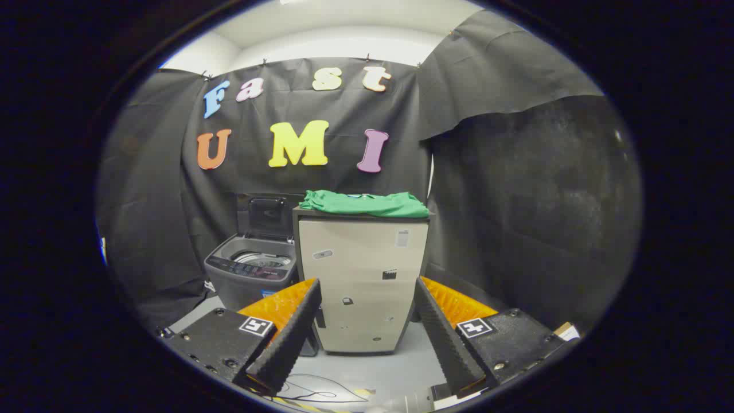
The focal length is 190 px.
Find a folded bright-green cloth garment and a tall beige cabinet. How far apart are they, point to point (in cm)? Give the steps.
Folded bright-green cloth garment: at (363, 203), depth ~ 54.0 cm
Tall beige cabinet: at (362, 280), depth ~ 48.7 cm
Gap in the image plane ~ 25.2 cm
Depth gap = 54.0 - 48.7 = 5.3 cm
Straight-line distance = sqrt(gap in the image plane**2 + depth gap**2) = sqrt(25.2**2 + 5.3**2) = 25.8 cm
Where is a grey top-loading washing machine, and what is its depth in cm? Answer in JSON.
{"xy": [252, 272], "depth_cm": 45.9}
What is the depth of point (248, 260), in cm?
64.1
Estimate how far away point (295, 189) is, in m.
1.022
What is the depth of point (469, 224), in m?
0.744
